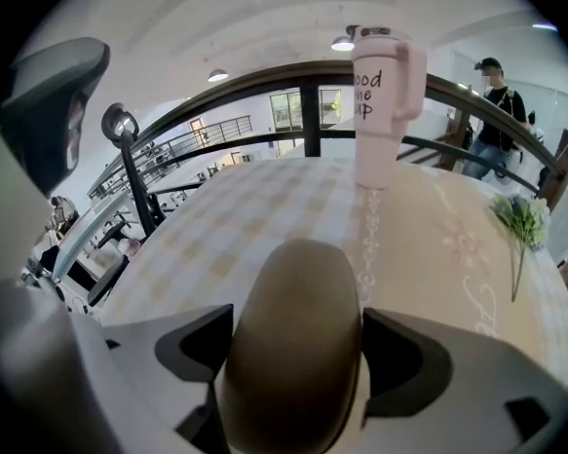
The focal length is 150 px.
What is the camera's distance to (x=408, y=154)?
144.2 cm

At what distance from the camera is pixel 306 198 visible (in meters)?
0.260

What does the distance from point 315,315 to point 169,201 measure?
738.7cm

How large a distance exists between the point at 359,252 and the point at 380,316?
104 millimetres

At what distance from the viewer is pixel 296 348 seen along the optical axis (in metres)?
0.057

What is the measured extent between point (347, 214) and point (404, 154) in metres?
2.141

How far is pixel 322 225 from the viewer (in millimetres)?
202

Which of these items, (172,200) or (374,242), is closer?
(374,242)

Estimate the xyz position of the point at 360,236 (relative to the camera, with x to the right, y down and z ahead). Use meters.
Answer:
(0.100, 0.011, 0.176)

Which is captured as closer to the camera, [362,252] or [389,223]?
[362,252]

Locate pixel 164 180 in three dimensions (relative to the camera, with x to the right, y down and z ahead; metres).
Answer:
(-3.787, -1.496, 3.926)

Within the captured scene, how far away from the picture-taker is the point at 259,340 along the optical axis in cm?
6.4

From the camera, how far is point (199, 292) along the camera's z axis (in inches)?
6.22

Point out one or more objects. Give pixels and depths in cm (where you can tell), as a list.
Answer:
- glasses case (291, 317)
- desk (273, 200): 27.4 cm

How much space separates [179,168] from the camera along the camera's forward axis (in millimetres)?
4177

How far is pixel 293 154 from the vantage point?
2.018 metres

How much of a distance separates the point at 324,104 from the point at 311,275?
316.91 inches

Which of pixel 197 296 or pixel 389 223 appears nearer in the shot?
pixel 197 296
